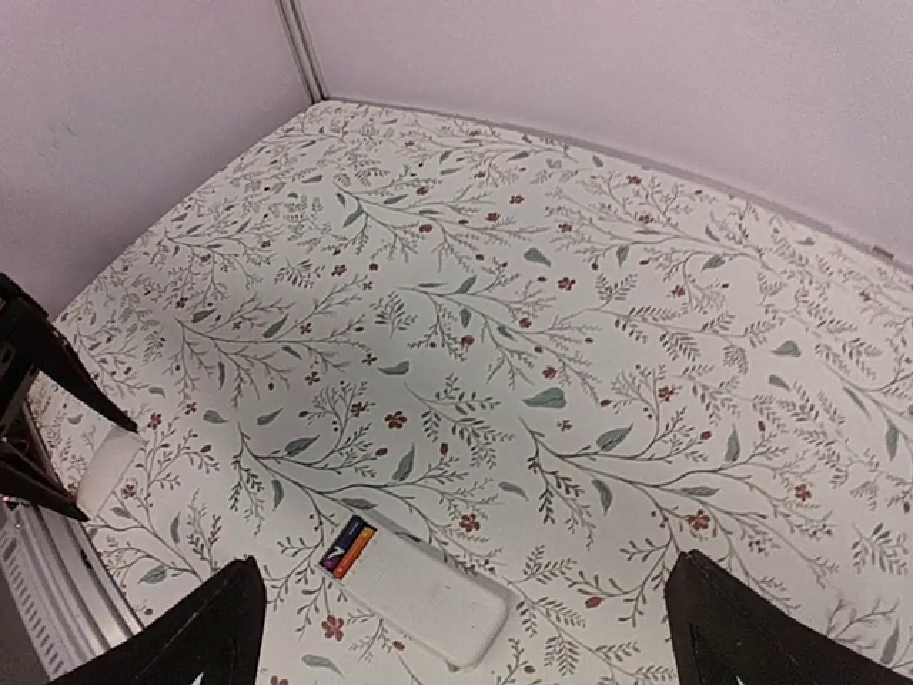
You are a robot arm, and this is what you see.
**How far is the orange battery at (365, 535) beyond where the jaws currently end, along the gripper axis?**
167 mm in the pointing direction.

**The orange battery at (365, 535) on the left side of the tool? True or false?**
True

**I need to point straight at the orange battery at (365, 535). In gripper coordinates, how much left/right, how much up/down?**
Go 65 mm to the left and 168 mm down.

